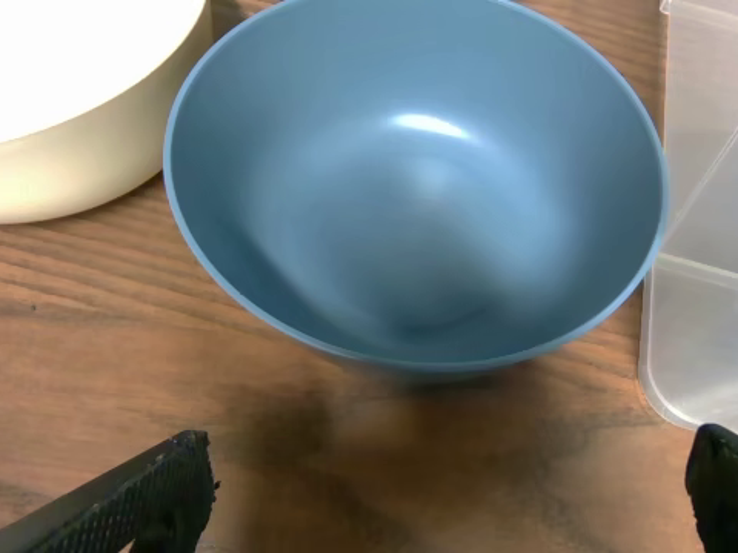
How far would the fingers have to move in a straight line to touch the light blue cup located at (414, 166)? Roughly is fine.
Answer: Estimated at 17 centimetres.
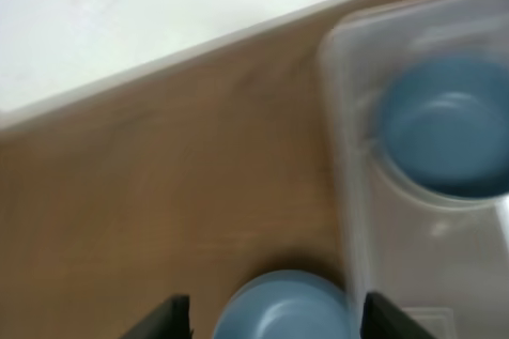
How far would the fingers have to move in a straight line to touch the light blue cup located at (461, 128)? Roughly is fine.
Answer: Estimated at 37 centimetres.
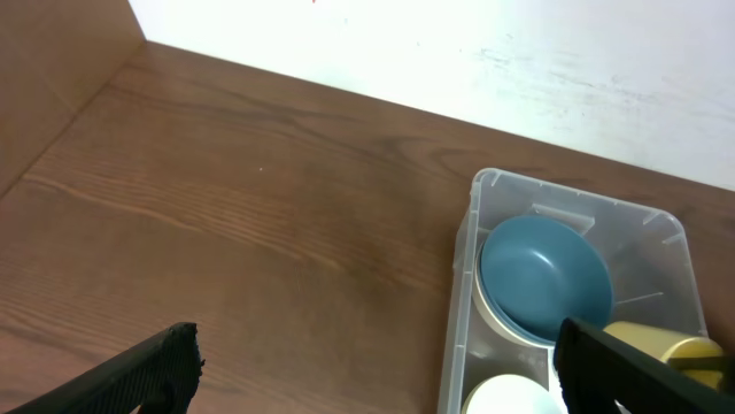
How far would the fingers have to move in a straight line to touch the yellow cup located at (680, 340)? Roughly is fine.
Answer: Estimated at 36 centimetres.
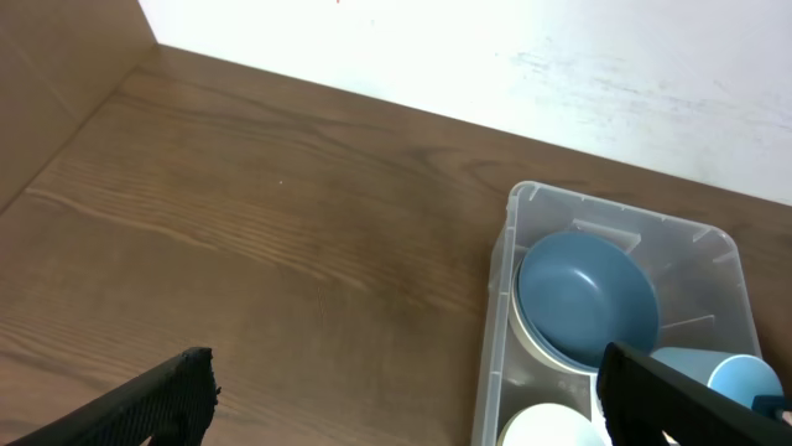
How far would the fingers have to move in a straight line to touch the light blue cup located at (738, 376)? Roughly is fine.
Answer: Estimated at 38 centimetres.
